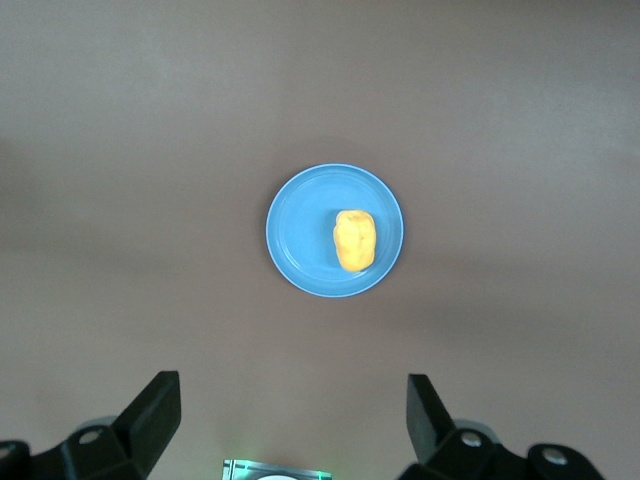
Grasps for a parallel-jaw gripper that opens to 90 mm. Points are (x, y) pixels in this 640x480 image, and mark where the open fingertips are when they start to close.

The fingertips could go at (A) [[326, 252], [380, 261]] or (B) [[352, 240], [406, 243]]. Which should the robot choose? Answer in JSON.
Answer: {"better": "A", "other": "finger_hits_object"}

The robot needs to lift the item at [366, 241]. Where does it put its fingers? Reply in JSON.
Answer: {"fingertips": [[326, 239], [380, 239]]}

